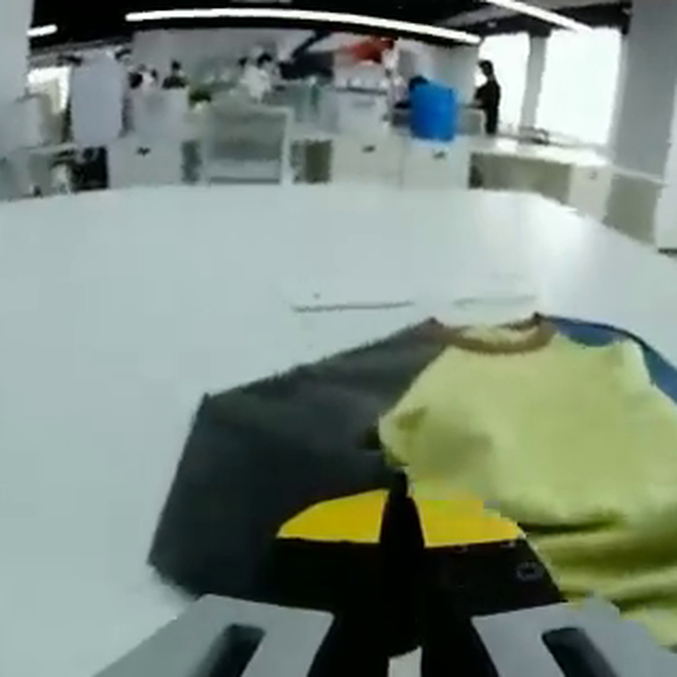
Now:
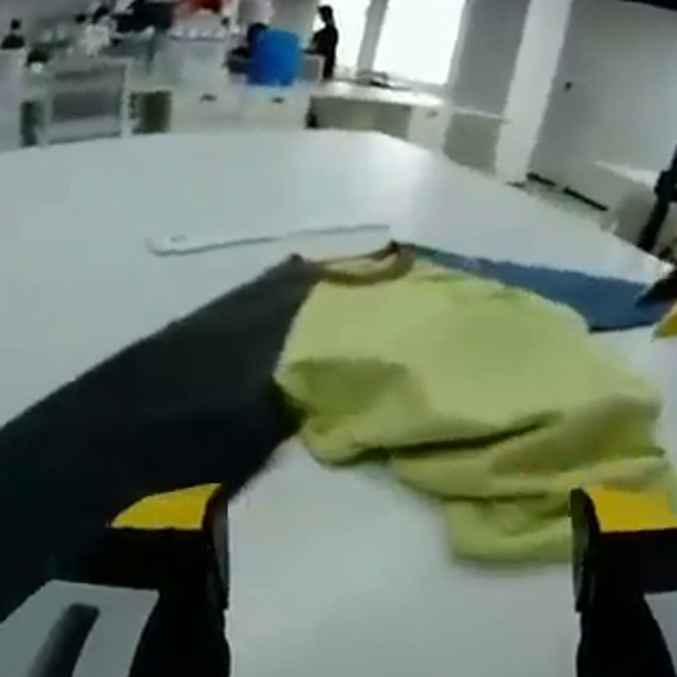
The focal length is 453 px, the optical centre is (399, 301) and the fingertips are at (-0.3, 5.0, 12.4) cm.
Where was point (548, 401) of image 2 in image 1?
[629, 498]
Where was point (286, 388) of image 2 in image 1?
[388, 452]
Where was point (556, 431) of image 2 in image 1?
[630, 530]
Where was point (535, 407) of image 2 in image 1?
[613, 503]
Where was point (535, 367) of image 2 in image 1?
[630, 462]
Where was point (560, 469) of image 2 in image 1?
[626, 570]
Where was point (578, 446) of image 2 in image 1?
[648, 547]
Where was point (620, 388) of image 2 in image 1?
out of view
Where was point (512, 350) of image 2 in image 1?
[622, 445]
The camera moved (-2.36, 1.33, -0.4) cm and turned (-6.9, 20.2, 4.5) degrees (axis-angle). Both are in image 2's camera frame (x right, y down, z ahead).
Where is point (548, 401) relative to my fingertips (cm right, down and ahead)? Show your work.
Match in image 1: (629, 498)
Lens distortion: too large to triangulate
Depth ≈ 22.1 cm
Right of the camera ≈ 7.7 cm
Down from the camera ≈ 5.1 cm
Offset = (right, down, depth) - fingertips = (7.7, 5.1, 22.1) - (-0.3, 5.0, 12.4) = (8.0, 0.1, 9.7) cm
Between the fingers? no
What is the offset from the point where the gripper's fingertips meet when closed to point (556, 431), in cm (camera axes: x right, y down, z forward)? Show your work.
Match in image 1: (630, 530)
Lens distortion: too large to triangulate
Depth ≈ 21.7 cm
Right of the camera ≈ 8.1 cm
Down from the camera ≈ 6.7 cm
Offset = (right, down, depth) - fingertips = (8.1, 6.7, 21.7) - (-0.3, 5.0, 12.4) = (8.4, 1.7, 9.3) cm
Between the fingers? no
